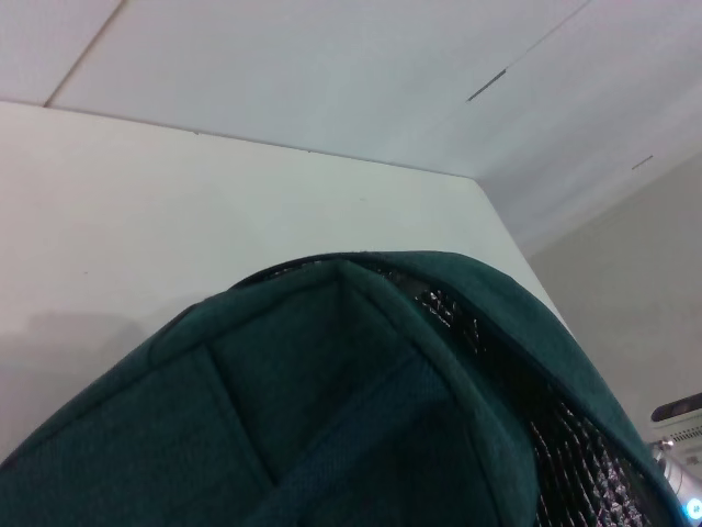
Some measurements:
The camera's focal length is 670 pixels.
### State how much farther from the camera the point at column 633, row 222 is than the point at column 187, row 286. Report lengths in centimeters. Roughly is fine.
109 cm

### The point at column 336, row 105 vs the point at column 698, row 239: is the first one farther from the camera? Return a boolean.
false

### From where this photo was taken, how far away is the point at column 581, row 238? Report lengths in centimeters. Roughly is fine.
154 cm

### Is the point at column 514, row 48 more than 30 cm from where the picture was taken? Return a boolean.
true

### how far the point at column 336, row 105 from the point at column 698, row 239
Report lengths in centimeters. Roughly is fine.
118 cm

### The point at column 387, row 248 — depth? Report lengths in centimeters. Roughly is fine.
59 cm

